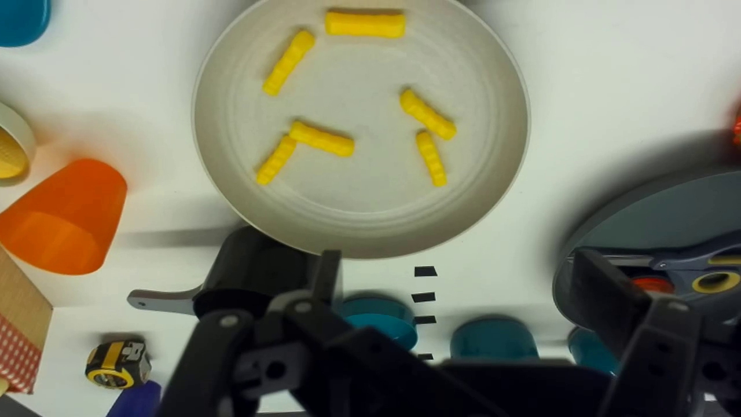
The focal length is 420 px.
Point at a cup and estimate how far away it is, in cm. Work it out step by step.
Pixel: (65, 239)
Opposite edges: (40, 268), (81, 160)
Span in the image = √((81 − 40)² + (268 − 160)²) = 116 px
True span ≈ 9.6 cm
Distance from the camera = focal length × true span ÷ span in the image = 420 × 9.6 ÷ 116 = 34.8 cm
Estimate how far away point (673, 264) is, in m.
0.421
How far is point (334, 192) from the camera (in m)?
0.386
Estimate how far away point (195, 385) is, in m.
0.087
